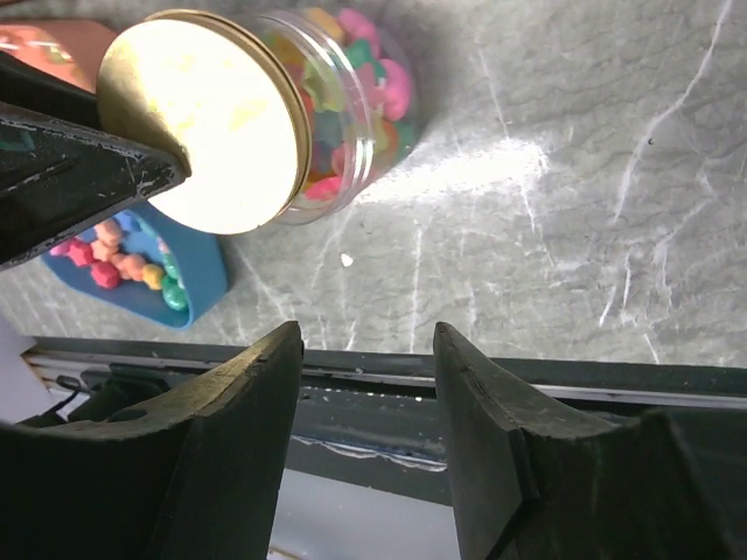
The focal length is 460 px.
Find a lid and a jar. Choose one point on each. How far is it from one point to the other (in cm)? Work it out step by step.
Lid: pixel (193, 88), depth ≈ 15.9 cm
Jar: pixel (322, 78), depth ≈ 17.0 cm
Offset in the image plane ≈ 4.5 cm
Depth offset = 17.0 - 15.9 = 1.1 cm
Total distance = √(offset in the image plane² + depth offset²) = √(4.5² + 1.1²) = 4.6 cm
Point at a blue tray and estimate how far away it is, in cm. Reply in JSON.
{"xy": [195, 250], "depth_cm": 30.9}
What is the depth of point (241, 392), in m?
0.089
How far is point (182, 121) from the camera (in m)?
0.168
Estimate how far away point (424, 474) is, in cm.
35.7
